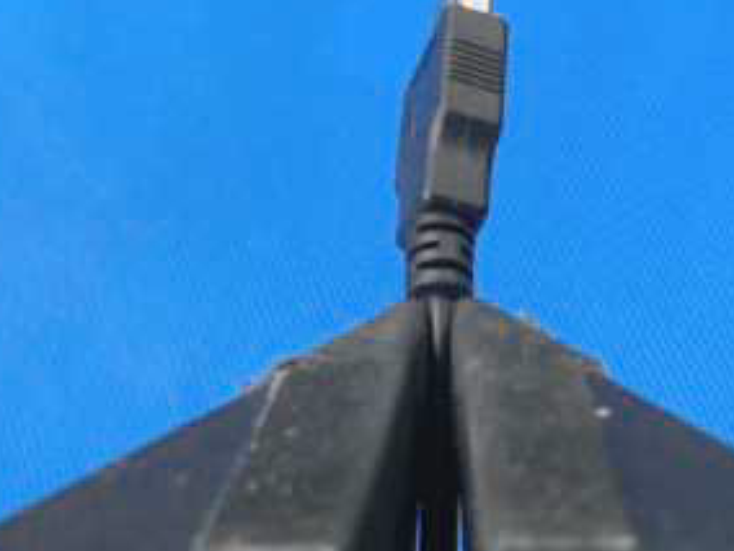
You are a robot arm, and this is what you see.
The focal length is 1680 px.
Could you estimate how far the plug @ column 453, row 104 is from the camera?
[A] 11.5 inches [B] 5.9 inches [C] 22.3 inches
B
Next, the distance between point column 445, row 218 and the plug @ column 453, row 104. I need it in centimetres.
1.1 centimetres
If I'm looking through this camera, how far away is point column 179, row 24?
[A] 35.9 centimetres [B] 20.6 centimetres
A
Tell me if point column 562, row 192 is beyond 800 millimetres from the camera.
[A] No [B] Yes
A
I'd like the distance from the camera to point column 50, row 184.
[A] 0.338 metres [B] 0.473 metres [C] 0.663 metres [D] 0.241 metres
A
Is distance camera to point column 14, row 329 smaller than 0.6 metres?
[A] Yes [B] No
A
